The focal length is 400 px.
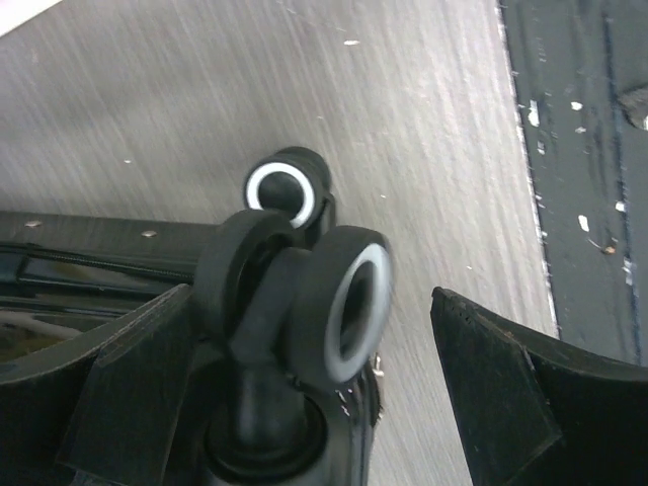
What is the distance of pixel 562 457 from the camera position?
0.07 meters

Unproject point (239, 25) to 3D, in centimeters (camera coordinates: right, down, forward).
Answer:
(-5.9, -15.1, 27.1)

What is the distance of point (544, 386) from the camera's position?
0.247 ft

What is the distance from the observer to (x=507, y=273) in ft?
1.06

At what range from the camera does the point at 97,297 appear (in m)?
0.21

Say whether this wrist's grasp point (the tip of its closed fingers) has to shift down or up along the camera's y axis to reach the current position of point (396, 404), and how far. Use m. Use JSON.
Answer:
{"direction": "down", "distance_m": 0.135}

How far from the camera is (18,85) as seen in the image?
0.30 meters

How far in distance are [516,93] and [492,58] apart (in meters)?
0.03

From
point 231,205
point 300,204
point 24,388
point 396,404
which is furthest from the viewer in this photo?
point 396,404

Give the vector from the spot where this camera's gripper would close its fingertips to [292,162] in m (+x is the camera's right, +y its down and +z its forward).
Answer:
(-0.014, -0.063, 0.067)

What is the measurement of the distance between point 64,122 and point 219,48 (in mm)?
138

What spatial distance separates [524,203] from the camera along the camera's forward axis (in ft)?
0.99

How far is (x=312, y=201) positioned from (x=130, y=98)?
0.592 ft

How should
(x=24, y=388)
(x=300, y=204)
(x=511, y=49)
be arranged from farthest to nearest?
(x=511, y=49), (x=300, y=204), (x=24, y=388)

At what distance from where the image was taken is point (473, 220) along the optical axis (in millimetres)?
309

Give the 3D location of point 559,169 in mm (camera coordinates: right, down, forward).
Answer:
(172, -55, 289)

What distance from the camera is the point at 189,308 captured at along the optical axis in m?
0.13

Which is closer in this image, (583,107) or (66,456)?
(66,456)

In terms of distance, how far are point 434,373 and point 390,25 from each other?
28.9cm

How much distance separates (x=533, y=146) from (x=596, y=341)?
0.18m

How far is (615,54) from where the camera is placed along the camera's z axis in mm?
257

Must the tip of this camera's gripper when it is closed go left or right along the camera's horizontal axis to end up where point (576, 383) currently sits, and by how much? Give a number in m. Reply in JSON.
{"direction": "right", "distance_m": 0.045}

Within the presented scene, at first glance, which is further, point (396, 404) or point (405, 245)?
point (396, 404)

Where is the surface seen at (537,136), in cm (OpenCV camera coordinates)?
(15.2, -7.8, 28.2)

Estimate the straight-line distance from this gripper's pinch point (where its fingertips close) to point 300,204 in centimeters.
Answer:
8.3

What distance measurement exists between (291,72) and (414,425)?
33.9cm

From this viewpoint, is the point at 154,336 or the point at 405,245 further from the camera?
the point at 405,245
